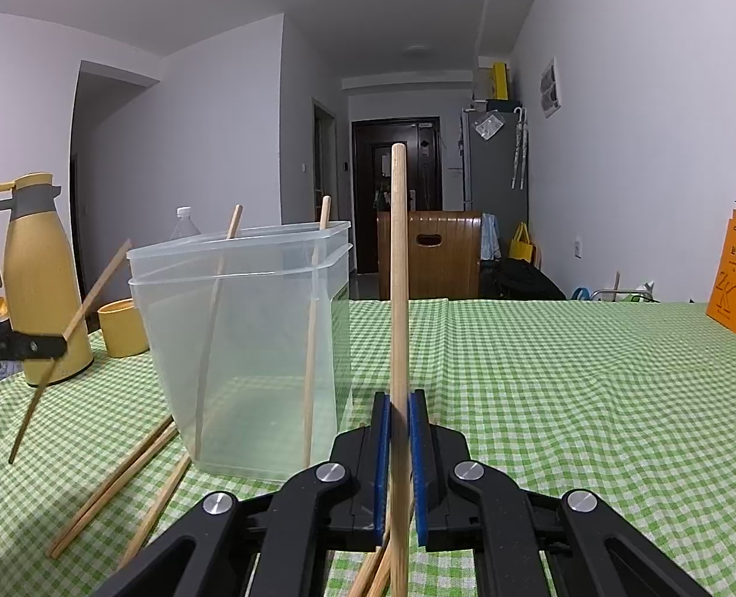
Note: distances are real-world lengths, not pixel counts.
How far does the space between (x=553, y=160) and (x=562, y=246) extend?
23.47 inches

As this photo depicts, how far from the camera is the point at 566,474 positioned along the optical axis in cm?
21.3

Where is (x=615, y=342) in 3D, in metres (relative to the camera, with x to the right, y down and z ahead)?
(0.356, 0.062, 0.436)

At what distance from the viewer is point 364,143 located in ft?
15.19

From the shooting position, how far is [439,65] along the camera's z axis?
3678mm

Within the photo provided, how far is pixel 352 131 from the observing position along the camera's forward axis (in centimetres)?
461.2

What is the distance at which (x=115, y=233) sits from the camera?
3.15 meters

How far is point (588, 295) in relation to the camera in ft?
5.11

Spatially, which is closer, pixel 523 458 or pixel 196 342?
pixel 196 342

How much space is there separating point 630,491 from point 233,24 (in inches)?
143.30

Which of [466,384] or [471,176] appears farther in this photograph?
[471,176]

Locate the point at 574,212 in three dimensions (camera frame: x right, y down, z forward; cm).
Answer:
(112.2, -48.3, 173.2)

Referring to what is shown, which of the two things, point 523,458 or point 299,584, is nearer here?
point 299,584

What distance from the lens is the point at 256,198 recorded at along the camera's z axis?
277.1cm

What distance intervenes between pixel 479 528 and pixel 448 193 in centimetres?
483.8

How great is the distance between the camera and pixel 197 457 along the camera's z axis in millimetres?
248

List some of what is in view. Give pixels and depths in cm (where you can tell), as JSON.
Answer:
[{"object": "clear container", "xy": [261, 343]}, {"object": "table", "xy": [609, 402], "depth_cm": 29.3}]

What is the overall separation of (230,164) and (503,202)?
7.600 ft
